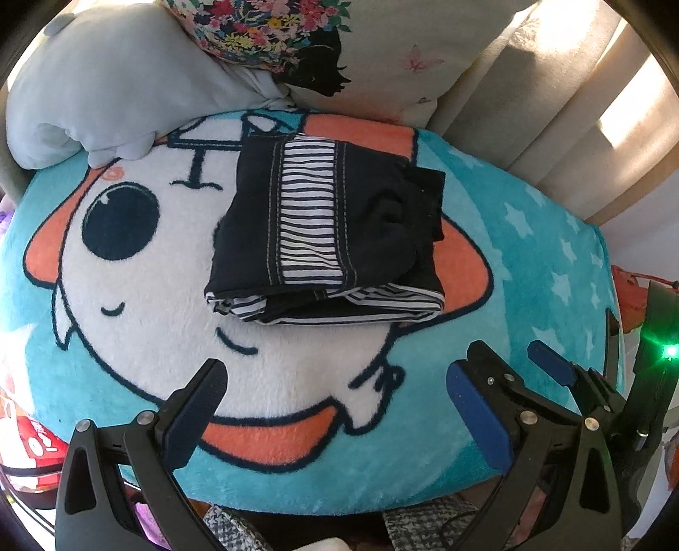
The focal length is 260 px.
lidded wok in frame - no
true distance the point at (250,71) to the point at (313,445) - 358 mm
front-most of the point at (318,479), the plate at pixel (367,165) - no plate in this image
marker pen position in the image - not found
